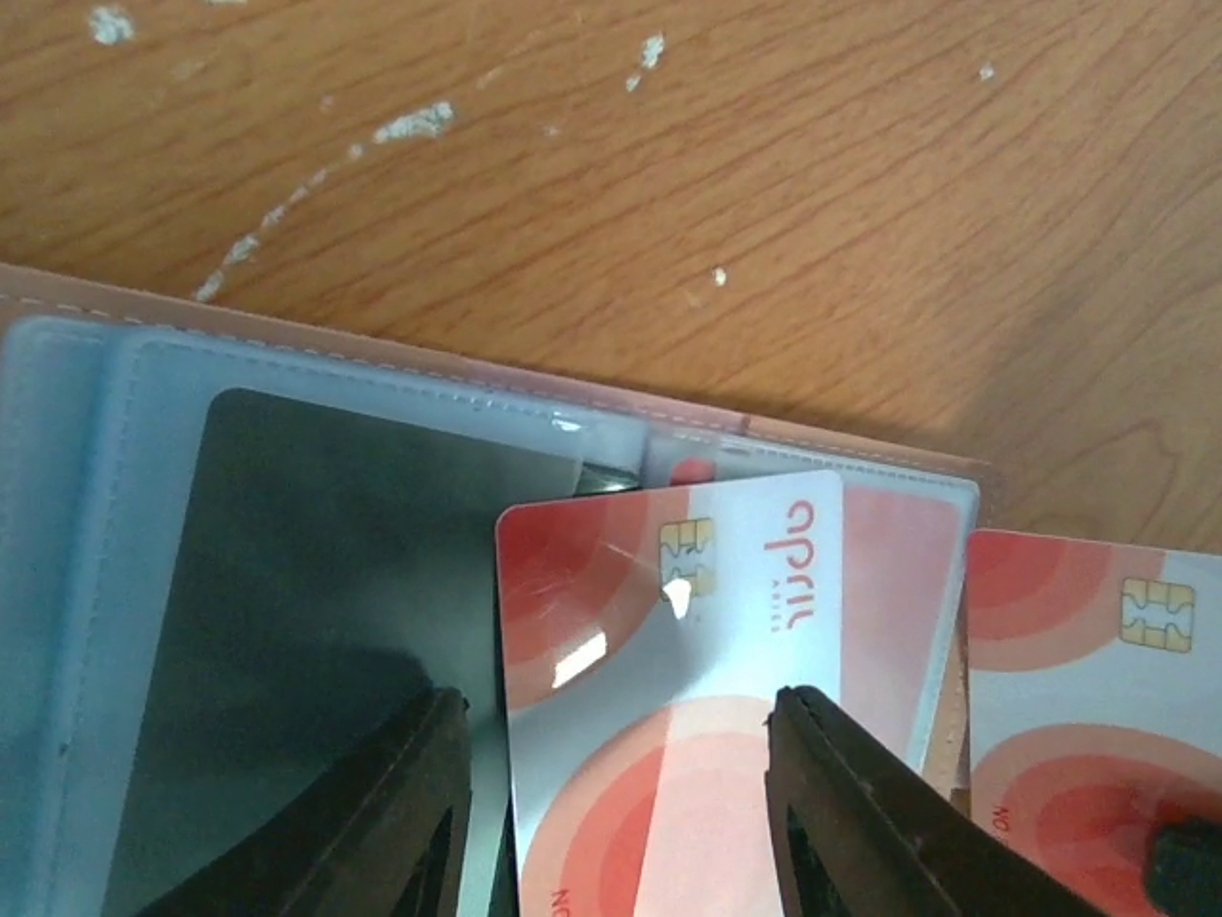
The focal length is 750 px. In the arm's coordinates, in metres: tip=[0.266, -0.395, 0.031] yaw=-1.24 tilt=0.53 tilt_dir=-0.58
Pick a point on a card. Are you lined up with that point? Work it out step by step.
Card: at (659, 610)
Spot straight below the gripper: (597, 716)
Offset right in the picture ≈ 0.009 m
Offset up in the picture ≈ 0.014 m
Picture right, in the arm's axes = (cos(yaw), sin(yaw)) = (cos(-1.24), sin(-1.24)) = (0.325, -0.946)
Picture up, in the arm's axes = (-sin(yaw), cos(yaw)) = (0.946, 0.325)
Move = offset right * picture right + offset up * picture up = 0.009 * (0.325, -0.946) + 0.014 * (0.946, 0.325) = (0.016, -0.004) m
Goal = tip + move = (0.266, -0.395) + (0.016, -0.004) = (0.282, -0.399) m
Length of the move = sqrt(0.016^2 + (-0.004)^2) = 0.016 m
Lined up (within 0.02 m)? 0.016 < 0.02, so yes
